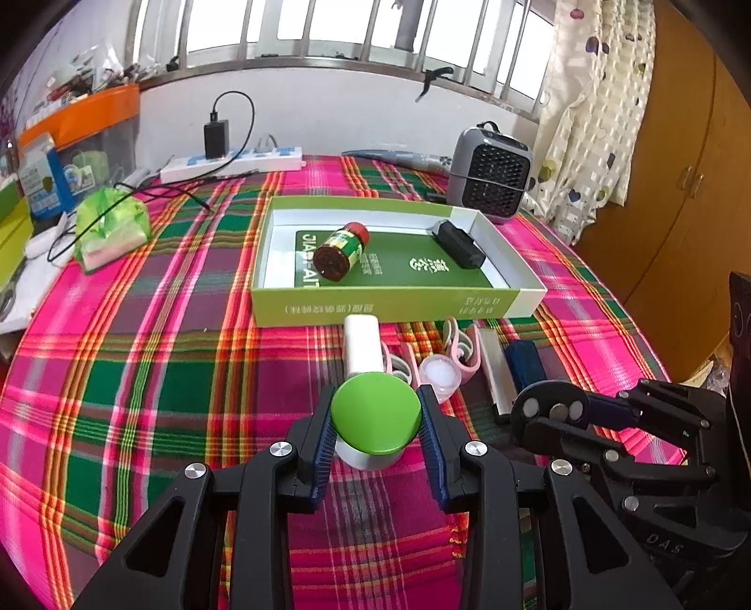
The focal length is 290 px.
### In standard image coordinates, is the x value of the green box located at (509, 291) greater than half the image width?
yes

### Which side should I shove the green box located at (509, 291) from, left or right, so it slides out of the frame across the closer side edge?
left

